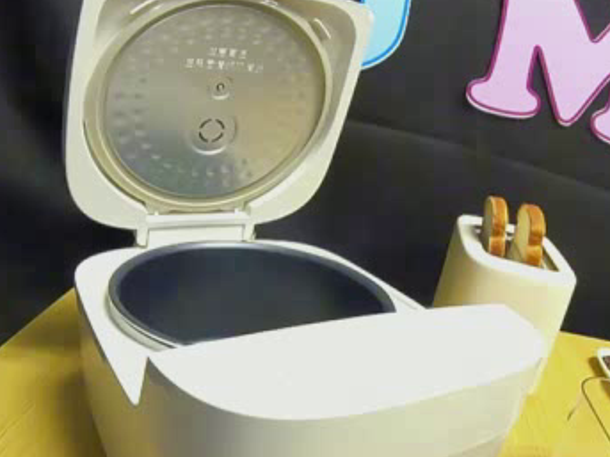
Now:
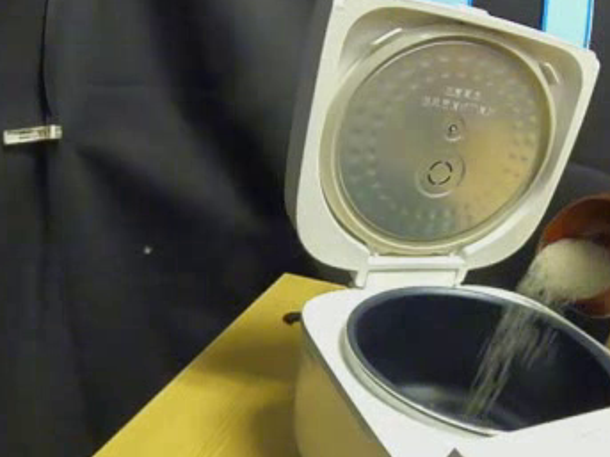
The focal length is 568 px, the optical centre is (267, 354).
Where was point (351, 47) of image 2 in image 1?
[110, 17]
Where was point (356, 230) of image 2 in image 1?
[132, 190]
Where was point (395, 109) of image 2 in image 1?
[158, 72]
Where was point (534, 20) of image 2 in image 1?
out of view
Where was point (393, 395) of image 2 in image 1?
[141, 333]
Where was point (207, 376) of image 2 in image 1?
[22, 350]
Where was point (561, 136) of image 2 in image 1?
[337, 90]
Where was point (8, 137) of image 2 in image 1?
out of view
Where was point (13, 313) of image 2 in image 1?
out of view
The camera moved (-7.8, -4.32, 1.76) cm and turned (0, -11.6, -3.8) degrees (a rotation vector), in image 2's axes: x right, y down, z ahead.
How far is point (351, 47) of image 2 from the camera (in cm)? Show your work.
Same point in image 1: (110, 17)
Lens distortion: too large to triangulate
Depth ≈ 31.1 cm
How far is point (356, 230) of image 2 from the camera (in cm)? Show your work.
Same point in image 1: (132, 190)
Lens distortion: too large to triangulate
Depth ≈ 41.3 cm
